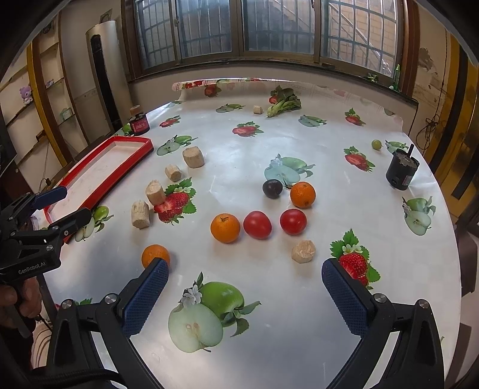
**Question:** If someone said the small green fruit at (x=376, y=143) is to the right of the red tomato at (x=257, y=224) in this photo, would they be wrong?
**Answer:** no

**Question:** If you cut the photo vertically between the small green fruit at (x=376, y=143) and the red tomato at (x=257, y=224), would the red tomato at (x=257, y=224) be on the left-hand piece?
**Answer:** yes

**Question:** With fake shallow focus locked on the nearest part of the scene, which of the small green fruit at (x=376, y=143) or the red tomato at (x=257, y=224) would look softer?
**Answer:** the small green fruit

